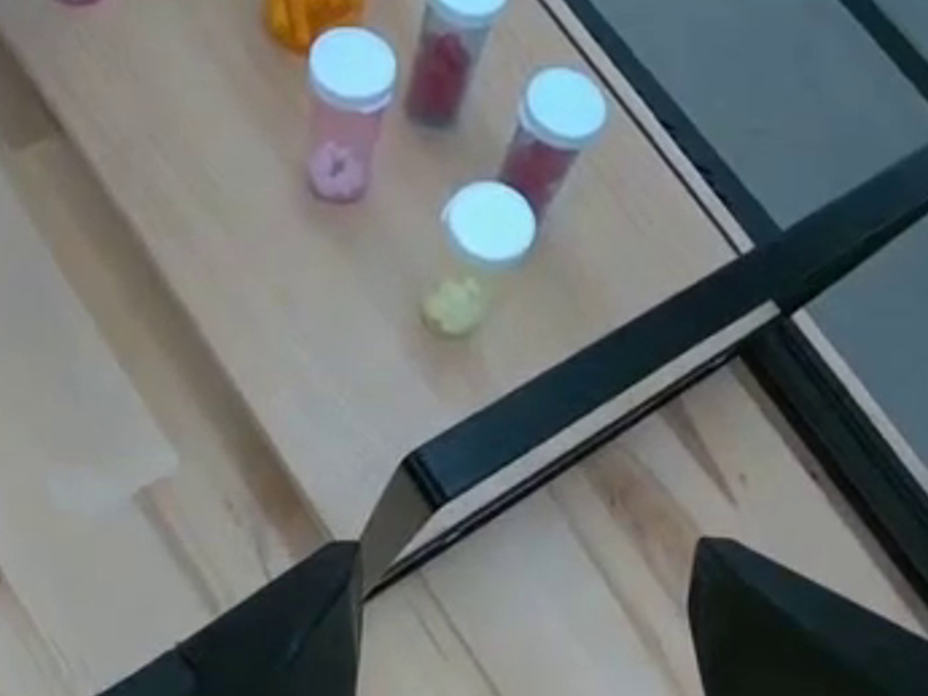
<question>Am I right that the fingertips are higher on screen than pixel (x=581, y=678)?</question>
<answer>Yes.</answer>
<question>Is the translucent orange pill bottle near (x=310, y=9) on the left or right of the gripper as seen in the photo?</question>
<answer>Left.</answer>
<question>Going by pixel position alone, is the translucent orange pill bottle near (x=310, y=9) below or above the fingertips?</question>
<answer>Above.</answer>
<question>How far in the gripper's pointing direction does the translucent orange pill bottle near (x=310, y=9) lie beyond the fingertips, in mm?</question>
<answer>258 mm.</answer>
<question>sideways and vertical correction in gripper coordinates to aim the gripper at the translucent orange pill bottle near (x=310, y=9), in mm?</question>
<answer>Left 62 mm, up 87 mm.</answer>
